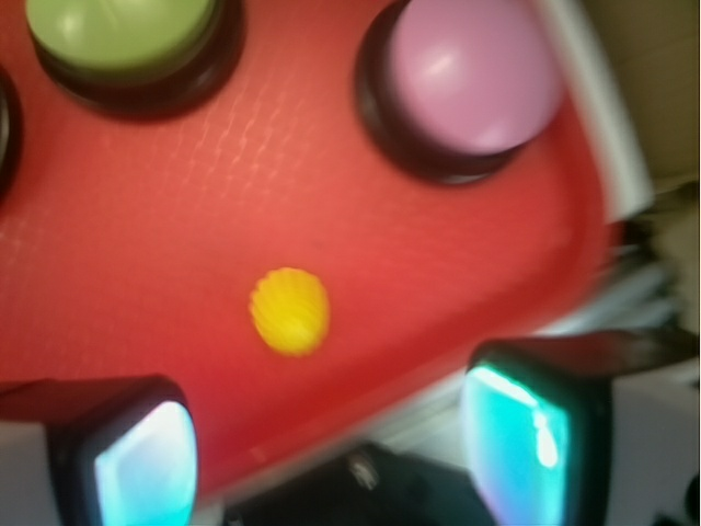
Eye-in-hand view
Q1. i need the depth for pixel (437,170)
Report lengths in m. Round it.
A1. About 0.16 metres

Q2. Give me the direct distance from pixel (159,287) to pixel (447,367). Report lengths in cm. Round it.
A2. About 13 centimetres

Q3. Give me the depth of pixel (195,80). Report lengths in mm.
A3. About 143 millimetres

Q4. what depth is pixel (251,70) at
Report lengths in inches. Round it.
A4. About 6 inches

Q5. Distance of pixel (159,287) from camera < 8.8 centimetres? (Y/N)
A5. N

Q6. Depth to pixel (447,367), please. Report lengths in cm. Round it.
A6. About 16 centimetres

